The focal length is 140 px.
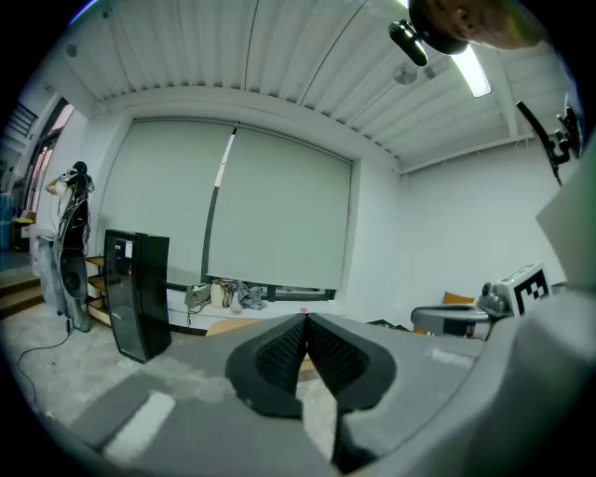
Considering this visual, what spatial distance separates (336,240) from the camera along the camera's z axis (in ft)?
6.03

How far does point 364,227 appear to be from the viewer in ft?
5.85

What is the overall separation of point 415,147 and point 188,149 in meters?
3.13

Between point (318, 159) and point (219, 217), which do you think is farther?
point (318, 159)

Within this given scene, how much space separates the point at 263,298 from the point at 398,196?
103.48 inches

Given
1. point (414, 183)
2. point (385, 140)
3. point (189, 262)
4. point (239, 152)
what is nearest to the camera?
point (189, 262)

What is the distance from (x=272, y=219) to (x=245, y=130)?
1.21 m

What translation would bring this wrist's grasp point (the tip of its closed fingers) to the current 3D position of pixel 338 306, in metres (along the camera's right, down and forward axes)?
(0.485, 0.827, 1.643)

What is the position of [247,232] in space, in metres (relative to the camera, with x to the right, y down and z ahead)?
(-0.610, -0.102, 1.505)

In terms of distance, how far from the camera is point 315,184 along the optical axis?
1.73 metres

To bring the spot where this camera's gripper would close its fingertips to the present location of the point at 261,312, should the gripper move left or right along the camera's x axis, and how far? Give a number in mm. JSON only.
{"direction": "left", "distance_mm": 432}

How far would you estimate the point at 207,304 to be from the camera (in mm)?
1202

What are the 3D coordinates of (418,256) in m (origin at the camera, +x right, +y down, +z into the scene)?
(1.780, 0.230, 1.769)

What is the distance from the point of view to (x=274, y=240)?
1.60 metres

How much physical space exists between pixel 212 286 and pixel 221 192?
3.331ft

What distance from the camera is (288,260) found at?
1651mm

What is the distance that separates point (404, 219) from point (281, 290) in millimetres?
2287

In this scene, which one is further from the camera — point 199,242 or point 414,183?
point 414,183

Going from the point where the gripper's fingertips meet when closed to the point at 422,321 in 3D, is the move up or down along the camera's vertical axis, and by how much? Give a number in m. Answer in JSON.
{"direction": "down", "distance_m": 0.051}

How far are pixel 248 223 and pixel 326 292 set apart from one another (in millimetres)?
1512

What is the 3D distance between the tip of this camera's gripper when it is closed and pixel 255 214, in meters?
1.55

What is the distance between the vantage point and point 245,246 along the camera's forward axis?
4.940 ft

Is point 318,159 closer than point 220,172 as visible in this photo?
No

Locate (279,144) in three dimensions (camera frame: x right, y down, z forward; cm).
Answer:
(-28.1, -124.1, 157.5)

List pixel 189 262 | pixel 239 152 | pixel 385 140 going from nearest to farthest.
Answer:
pixel 189 262
pixel 239 152
pixel 385 140

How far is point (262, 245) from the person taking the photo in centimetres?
155.9

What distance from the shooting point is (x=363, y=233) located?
1777 millimetres
